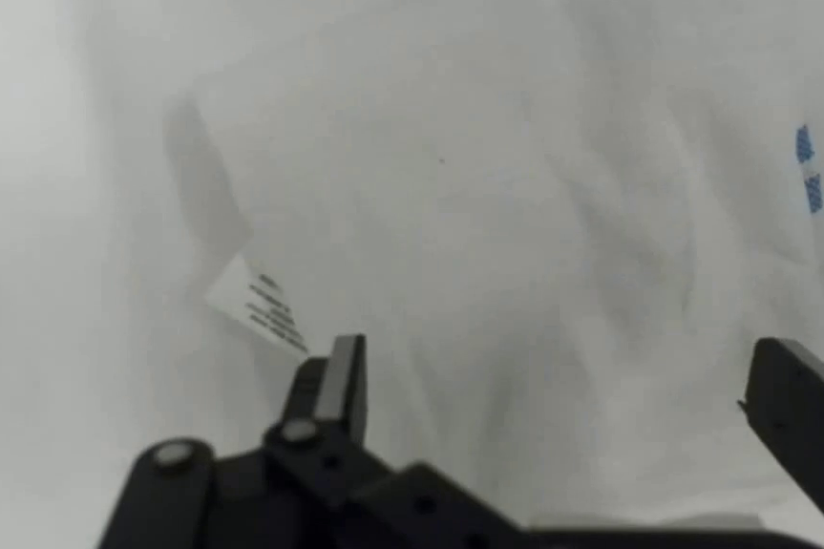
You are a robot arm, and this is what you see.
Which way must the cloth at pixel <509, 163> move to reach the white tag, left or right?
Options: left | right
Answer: left
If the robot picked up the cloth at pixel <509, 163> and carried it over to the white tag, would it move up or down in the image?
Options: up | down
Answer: down
